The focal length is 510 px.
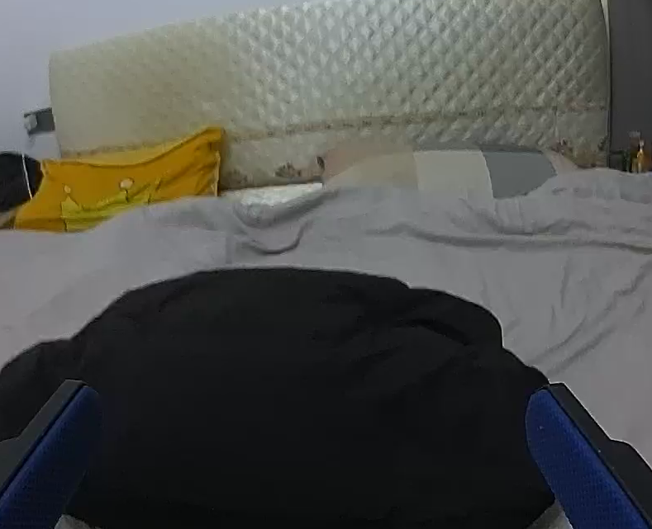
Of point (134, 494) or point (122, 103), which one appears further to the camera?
point (122, 103)

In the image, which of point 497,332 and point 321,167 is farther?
point 321,167

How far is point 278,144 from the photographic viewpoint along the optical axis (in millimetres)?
1409

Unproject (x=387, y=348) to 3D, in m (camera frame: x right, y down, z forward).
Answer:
(0.052, 0.072, 0.424)

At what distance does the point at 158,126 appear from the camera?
1.412 m

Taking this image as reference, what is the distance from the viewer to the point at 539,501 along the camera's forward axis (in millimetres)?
313

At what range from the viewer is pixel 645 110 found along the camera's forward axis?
4.209 ft

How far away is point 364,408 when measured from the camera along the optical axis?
1.206 ft

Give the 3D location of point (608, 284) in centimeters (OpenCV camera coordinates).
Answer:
(44.8, 3.6, 71.4)

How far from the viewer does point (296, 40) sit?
4.271 feet

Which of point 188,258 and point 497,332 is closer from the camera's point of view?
point 497,332

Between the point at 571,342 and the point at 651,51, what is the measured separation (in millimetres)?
1162

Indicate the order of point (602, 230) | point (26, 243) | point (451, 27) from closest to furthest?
point (602, 230) < point (26, 243) < point (451, 27)

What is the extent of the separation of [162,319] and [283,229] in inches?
20.01

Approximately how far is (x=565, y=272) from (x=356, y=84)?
82.1 cm

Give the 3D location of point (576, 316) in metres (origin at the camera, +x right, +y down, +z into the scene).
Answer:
(0.356, 0.077, 0.657)

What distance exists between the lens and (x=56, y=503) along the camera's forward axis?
0.279 ft

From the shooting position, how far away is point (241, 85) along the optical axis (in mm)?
1355

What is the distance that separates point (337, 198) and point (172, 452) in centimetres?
72.2

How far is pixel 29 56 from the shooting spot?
1.436 meters

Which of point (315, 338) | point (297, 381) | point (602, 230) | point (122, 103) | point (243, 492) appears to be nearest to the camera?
point (243, 492)

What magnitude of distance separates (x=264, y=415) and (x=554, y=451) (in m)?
0.290

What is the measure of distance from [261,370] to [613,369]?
0.424 metres
